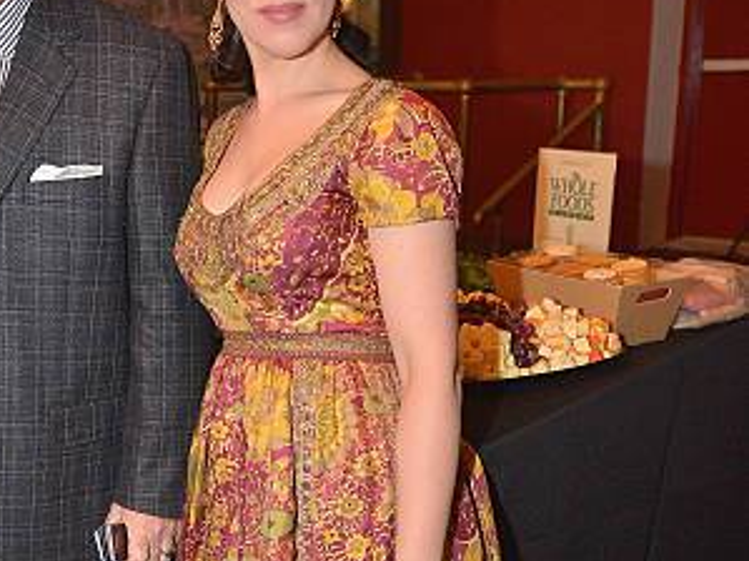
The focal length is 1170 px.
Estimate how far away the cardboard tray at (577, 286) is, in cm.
221.5
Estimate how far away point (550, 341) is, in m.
2.066
